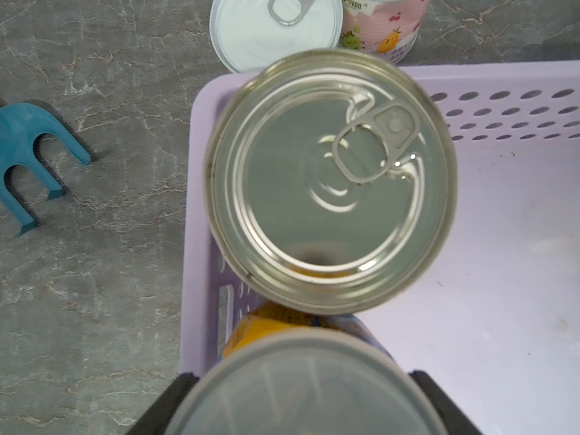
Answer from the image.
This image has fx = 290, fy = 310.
(1) How much jaw opening does the pale-lidded can at pixel x=331, y=182 require?
Options: 8.1 centimetres | 13.9 centimetres | 4.7 centimetres
Solution: 8.1 centimetres
(2) I'd like to know which is nearer the camera: the blue garden fork or the pale-lidded can at pixel x=331, y=182.
Options: the pale-lidded can | the blue garden fork
Solution: the pale-lidded can
